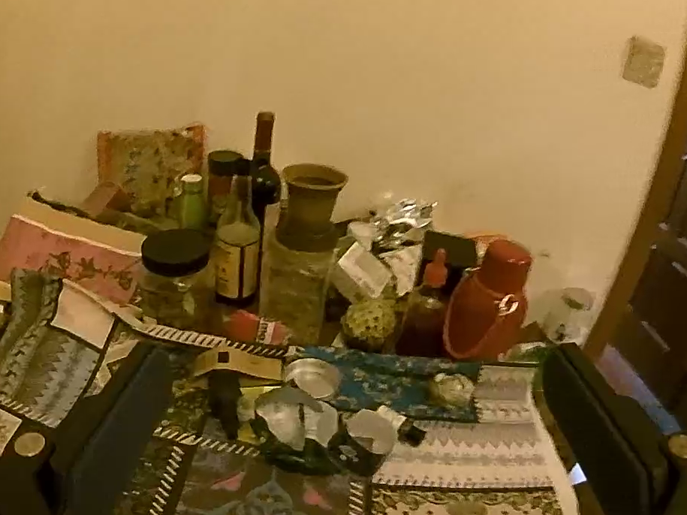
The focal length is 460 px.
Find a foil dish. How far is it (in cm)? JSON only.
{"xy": [313, 377], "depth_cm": 55.4}
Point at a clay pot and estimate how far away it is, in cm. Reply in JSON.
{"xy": [313, 194], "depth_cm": 55.6}
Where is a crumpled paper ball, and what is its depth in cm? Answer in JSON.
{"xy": [450, 387], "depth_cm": 53.7}
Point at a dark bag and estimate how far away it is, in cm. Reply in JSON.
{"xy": [315, 430], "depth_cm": 44.9}
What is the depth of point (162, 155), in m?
0.795
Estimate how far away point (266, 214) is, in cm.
68.4
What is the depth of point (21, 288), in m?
0.497
